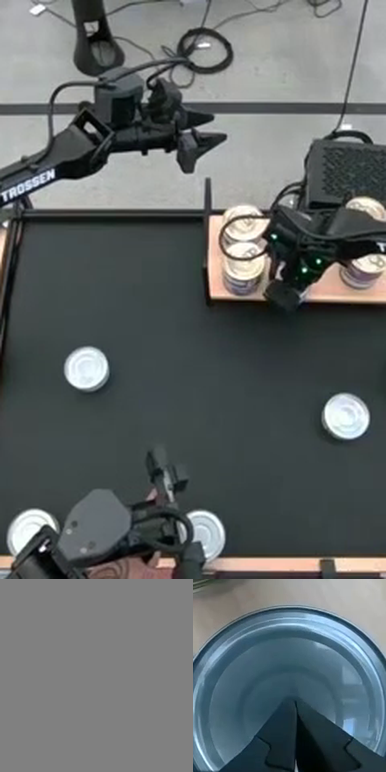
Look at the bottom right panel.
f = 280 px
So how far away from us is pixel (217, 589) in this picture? 12.2 centimetres.
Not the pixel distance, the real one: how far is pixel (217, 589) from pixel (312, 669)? 5.5 centimetres.
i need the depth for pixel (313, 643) 12.5 centimetres.
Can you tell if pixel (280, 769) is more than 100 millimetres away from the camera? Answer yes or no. No.
